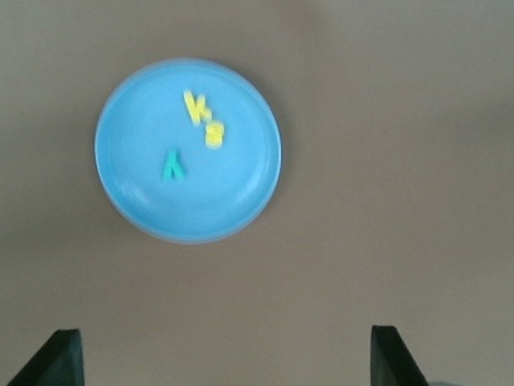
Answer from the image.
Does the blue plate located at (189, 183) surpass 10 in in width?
No.
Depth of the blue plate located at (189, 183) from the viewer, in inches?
21.6 in.
